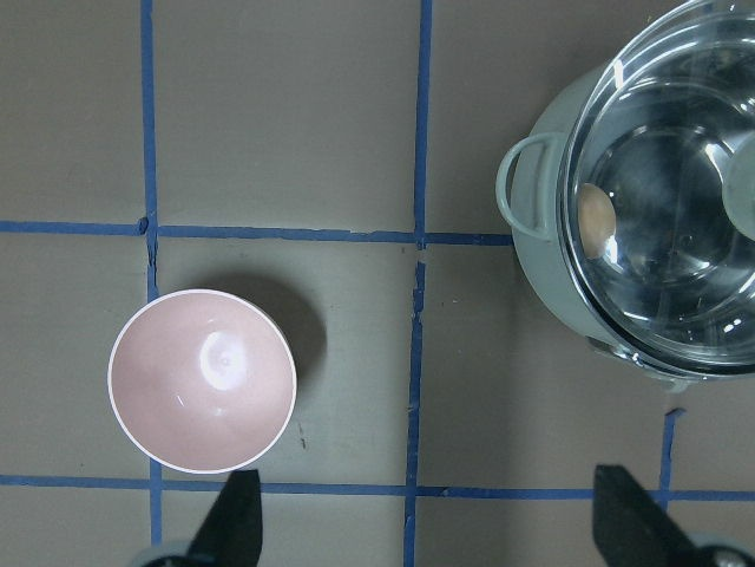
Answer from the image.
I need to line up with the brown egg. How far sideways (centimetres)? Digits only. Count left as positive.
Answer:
-14.7
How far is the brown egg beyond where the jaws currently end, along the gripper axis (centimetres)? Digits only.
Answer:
26.1
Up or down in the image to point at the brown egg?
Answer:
up
